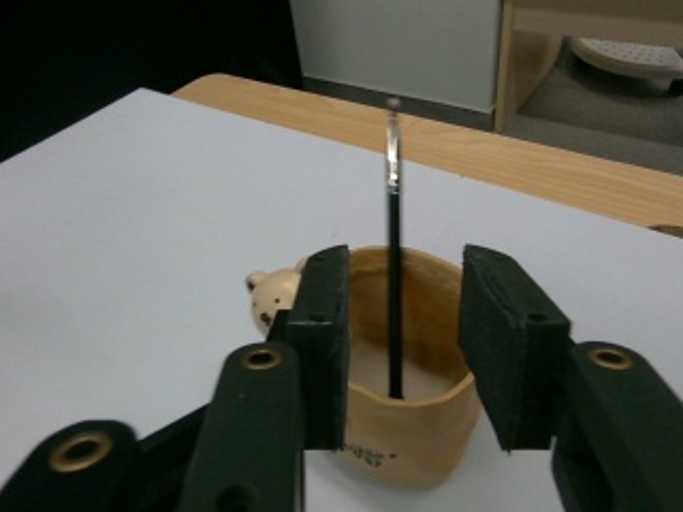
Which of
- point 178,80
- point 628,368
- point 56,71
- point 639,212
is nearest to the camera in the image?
point 628,368

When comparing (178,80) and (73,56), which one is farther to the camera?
(178,80)

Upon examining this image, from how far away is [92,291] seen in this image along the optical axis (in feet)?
1.027

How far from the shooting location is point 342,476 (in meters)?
0.205

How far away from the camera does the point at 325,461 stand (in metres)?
0.210

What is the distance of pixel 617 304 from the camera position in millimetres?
245

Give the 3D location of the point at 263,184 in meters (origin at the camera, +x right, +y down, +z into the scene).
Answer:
(-0.061, -0.057, 0.372)

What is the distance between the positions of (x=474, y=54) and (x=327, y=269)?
1.422m

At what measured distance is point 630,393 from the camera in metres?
0.060

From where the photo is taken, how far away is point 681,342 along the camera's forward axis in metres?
0.224

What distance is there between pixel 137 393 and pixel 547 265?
0.242 m

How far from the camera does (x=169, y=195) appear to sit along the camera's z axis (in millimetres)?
381

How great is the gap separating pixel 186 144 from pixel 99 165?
0.080 meters

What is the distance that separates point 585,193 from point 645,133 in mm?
1305

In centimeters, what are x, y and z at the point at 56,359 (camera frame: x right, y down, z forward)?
(-16.5, 6.0, 27.7)

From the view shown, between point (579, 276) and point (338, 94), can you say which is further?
point (338, 94)

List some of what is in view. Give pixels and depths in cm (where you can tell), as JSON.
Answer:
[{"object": "cup", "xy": [417, 434], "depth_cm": 15.6}, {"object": "thin dark brush", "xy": [393, 201]}]

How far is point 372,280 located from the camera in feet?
0.661
